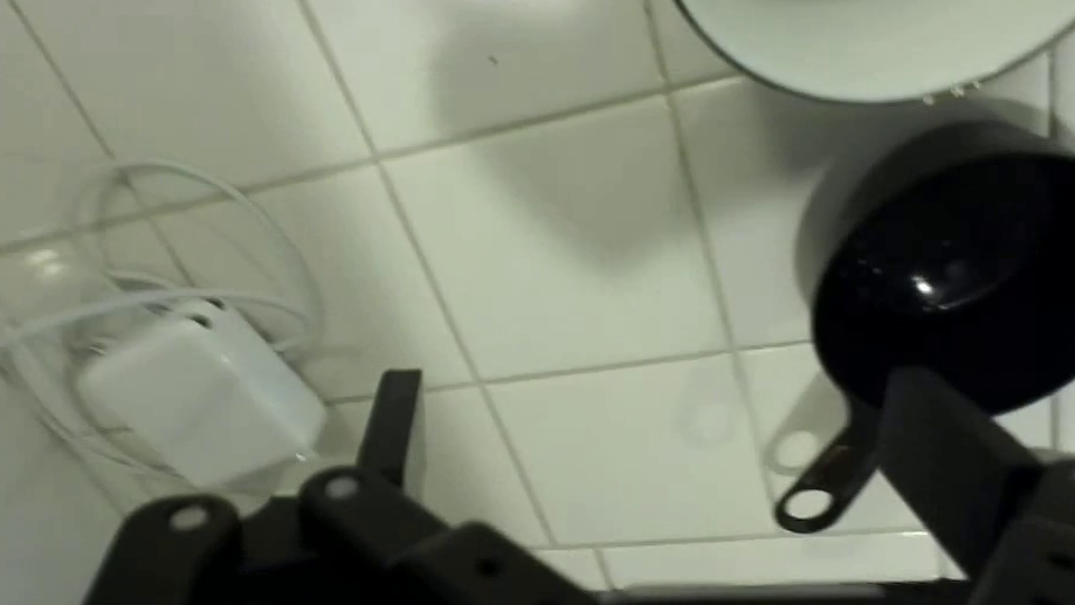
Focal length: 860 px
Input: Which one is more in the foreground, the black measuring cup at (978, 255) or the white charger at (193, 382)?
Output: black measuring cup
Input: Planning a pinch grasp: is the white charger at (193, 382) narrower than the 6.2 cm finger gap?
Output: no
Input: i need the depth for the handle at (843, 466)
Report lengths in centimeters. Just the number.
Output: 35.8
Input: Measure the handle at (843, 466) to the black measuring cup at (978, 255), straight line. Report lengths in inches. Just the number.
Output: 4.3
